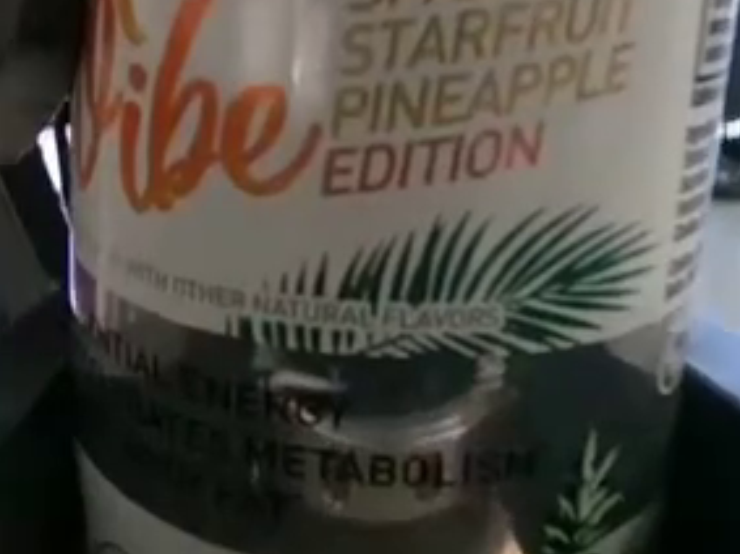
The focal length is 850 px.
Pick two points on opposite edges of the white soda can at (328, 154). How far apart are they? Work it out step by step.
Actual span ≈ 5.0 cm
Edges: (74, 154), (715, 154)
Span in the image = 715 − 74 = 641 px
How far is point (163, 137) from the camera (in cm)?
6.2
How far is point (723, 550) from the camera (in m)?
0.07
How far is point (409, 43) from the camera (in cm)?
5.6
